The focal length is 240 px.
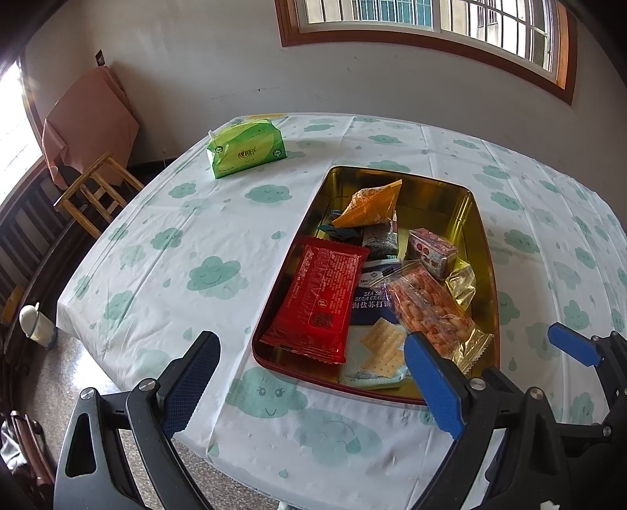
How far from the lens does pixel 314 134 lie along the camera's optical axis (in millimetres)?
460

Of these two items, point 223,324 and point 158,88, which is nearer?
point 223,324

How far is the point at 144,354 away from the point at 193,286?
9.8 centimetres

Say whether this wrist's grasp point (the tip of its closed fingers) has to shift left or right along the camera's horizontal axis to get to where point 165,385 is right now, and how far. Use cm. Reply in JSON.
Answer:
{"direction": "left", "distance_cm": 5.1}

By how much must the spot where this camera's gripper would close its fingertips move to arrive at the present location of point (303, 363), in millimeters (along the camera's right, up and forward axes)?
(-7, -44, 56)

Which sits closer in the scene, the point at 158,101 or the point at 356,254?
the point at 356,254

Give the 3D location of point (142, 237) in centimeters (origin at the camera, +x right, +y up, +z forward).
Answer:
(-27.7, 4.8, 32.2)

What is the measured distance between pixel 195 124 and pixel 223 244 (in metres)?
1.643

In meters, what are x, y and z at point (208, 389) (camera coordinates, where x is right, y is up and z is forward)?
(-0.091, -0.108, 0.180)

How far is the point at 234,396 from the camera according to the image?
17.6 centimetres

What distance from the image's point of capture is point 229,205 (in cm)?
33.2

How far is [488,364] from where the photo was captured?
0.131 m

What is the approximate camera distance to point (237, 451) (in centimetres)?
14.5

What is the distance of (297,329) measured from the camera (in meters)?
0.169

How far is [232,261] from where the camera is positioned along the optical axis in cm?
26.6

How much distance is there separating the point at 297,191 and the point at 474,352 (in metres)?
0.292

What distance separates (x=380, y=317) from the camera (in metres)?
0.184

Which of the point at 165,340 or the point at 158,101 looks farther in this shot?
the point at 158,101

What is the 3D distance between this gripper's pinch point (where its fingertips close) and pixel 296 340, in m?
0.040

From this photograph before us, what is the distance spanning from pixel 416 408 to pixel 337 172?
0.856ft

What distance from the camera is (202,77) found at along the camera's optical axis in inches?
42.14

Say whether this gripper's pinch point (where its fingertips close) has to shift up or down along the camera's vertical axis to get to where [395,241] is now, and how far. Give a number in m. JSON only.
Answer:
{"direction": "up", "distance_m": 0.059}

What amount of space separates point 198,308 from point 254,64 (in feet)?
4.557

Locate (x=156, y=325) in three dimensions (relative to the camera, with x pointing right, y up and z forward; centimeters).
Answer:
(-17.2, -6.5, 22.3)

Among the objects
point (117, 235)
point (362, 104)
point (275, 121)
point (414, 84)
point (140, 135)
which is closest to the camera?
point (117, 235)

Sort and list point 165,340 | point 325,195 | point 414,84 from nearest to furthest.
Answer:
point 165,340
point 325,195
point 414,84

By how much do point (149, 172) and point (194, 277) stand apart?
2.372 meters
